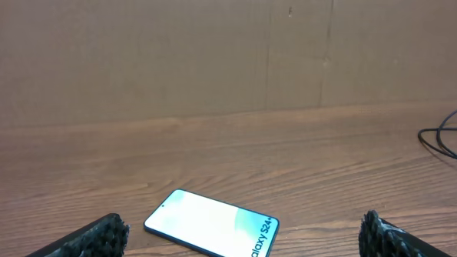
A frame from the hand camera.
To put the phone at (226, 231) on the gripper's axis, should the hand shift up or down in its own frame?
down
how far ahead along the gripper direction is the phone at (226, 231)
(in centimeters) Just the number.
14.6
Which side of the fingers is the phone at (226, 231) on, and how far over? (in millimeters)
left by 24
